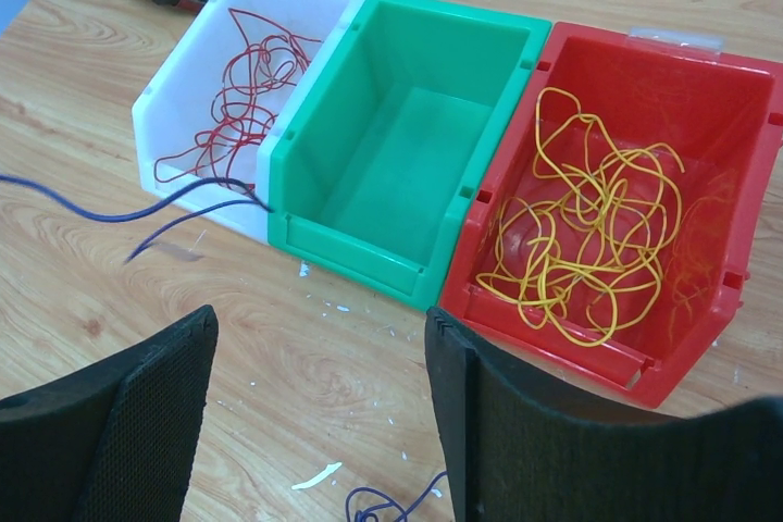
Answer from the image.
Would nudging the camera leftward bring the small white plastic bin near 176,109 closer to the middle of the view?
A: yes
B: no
A
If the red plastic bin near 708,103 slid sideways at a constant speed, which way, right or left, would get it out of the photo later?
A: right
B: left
B
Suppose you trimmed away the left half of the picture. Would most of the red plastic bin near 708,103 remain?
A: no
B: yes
B
